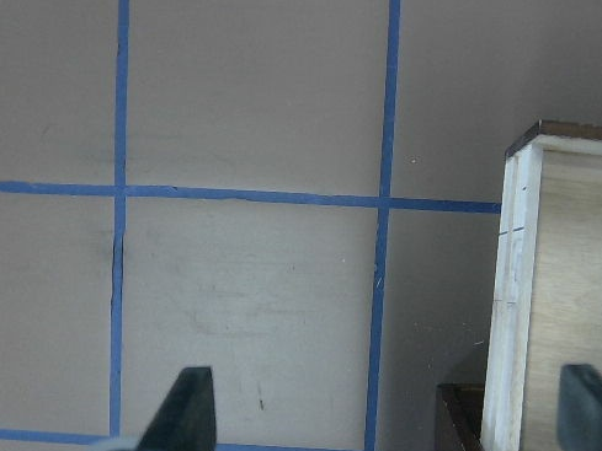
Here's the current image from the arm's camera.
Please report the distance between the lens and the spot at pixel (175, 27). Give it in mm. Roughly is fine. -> It's about 523 mm away.
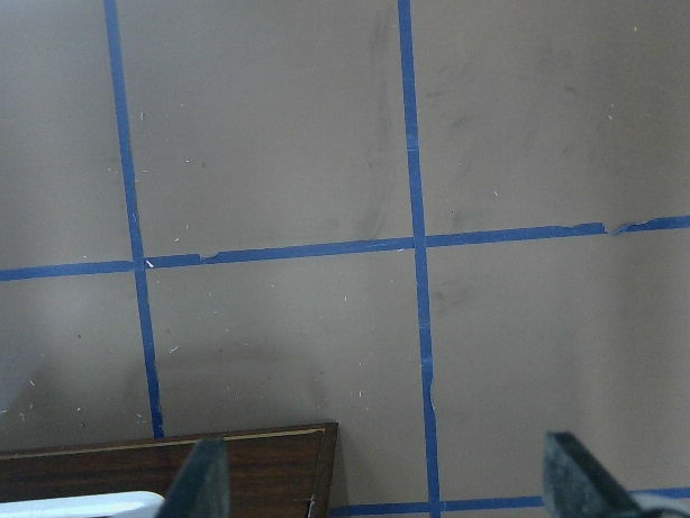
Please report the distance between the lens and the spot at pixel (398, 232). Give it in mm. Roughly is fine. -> It's about 441 mm away.
